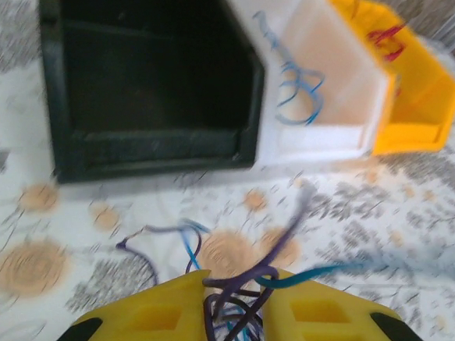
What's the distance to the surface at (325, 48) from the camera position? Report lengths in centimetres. 28.7 centimetres
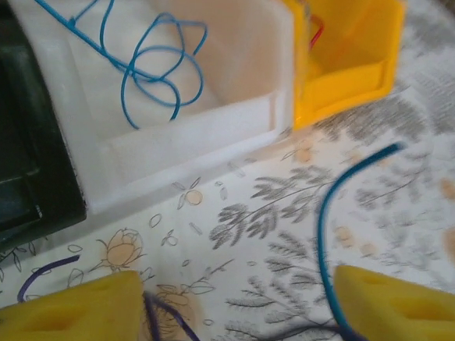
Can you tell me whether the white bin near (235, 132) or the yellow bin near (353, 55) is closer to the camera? the white bin
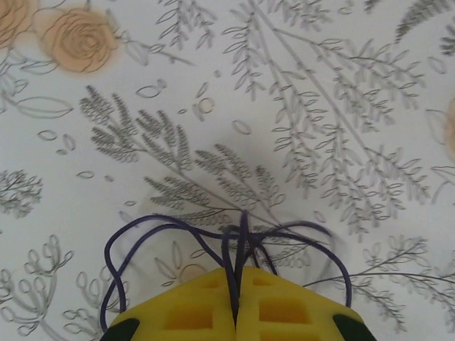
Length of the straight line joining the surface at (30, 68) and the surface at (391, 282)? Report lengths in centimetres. 16.7 centimetres
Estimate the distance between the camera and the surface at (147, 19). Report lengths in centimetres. 12.4 centimetres
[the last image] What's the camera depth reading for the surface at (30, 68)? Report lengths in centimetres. 12.0 centimetres
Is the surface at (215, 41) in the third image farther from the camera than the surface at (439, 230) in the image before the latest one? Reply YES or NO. NO
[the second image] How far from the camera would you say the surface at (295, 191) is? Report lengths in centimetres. 20.0 centimetres
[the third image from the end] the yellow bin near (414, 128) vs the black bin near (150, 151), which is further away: the yellow bin
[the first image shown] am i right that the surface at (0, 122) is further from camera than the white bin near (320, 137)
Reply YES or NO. NO
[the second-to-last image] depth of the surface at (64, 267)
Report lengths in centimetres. 13.6 centimetres
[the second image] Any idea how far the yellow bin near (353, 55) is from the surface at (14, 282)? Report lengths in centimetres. 27.1 centimetres
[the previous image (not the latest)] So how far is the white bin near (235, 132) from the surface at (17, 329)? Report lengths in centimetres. 12.0 centimetres
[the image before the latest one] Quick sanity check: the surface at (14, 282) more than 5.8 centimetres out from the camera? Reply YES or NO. YES
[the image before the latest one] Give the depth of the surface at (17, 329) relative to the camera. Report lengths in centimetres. 6.2 centimetres
